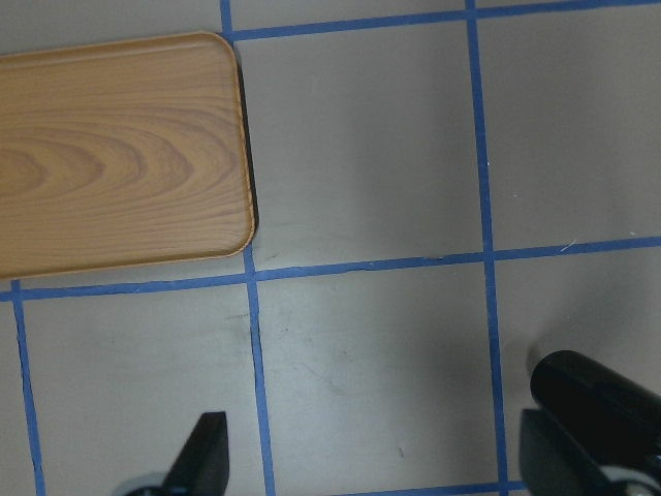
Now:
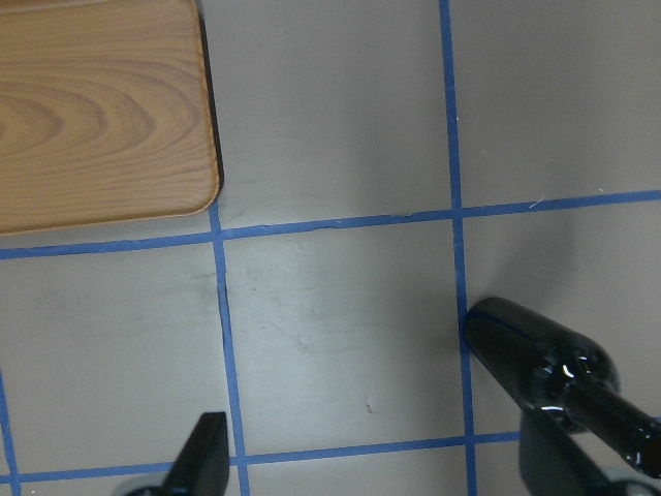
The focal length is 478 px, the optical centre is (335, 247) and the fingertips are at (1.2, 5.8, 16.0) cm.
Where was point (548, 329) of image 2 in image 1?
[608, 379]
